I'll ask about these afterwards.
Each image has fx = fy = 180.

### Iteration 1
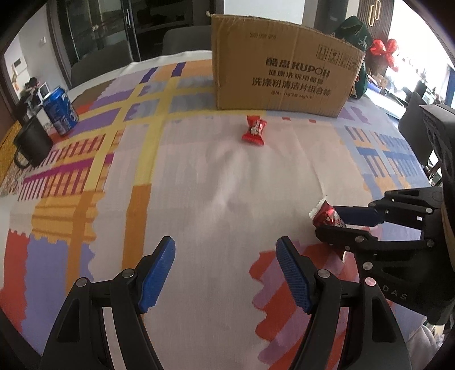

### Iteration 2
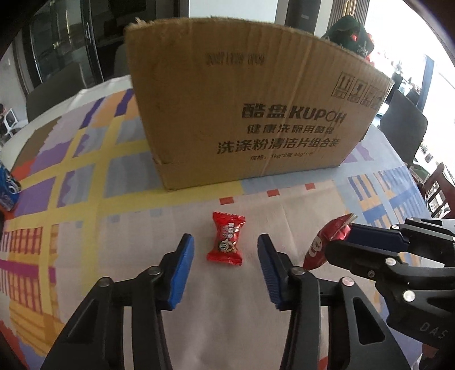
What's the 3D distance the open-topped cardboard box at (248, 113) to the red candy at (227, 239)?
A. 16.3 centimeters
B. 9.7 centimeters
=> B. 9.7 centimeters
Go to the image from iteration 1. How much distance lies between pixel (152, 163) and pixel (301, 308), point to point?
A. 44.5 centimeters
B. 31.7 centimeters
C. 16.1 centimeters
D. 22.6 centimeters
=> D. 22.6 centimeters
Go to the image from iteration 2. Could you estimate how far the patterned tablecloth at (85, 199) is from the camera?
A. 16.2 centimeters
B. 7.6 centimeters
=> A. 16.2 centimeters
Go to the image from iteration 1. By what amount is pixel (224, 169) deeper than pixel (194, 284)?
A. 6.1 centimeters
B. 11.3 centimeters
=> A. 6.1 centimeters
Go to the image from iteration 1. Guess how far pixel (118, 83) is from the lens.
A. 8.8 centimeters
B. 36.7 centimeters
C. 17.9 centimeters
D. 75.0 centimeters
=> B. 36.7 centimeters
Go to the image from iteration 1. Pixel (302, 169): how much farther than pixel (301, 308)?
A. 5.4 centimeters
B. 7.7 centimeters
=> B. 7.7 centimeters
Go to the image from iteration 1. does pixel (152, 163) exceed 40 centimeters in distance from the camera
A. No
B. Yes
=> A. No
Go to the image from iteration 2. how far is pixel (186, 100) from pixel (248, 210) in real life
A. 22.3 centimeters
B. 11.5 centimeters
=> B. 11.5 centimeters
